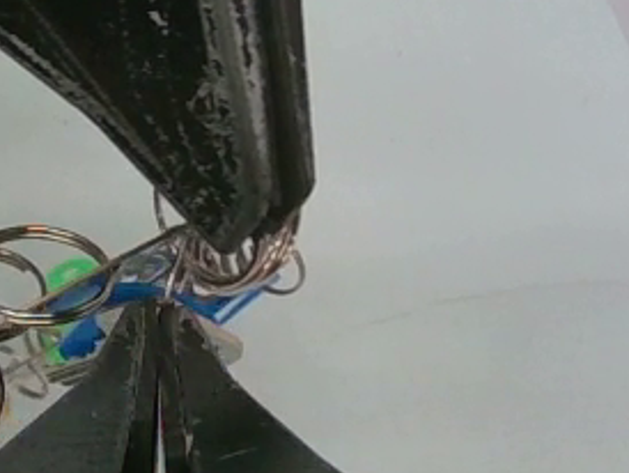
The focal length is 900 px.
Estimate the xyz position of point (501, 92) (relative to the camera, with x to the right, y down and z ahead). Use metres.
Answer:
(0.127, -0.100, 0.651)

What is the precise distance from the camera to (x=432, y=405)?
0.504 meters

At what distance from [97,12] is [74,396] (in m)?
0.055

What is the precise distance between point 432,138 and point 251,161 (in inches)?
19.12

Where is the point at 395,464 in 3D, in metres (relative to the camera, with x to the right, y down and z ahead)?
(0.040, 0.117, 0.475)

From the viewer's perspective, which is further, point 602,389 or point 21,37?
point 602,389

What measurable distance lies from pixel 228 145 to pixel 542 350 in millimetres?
472

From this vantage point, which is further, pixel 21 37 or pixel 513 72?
pixel 513 72

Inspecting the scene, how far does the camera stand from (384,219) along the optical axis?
546mm

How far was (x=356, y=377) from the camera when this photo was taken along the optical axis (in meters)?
0.486

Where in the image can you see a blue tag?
(145, 276)

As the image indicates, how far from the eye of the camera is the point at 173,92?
122mm

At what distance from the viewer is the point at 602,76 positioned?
2.349ft

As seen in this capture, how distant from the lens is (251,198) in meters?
0.123

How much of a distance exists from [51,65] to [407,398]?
15.51 inches

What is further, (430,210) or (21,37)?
(430,210)

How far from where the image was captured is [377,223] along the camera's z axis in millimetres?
542

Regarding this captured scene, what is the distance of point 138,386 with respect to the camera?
10.4 cm
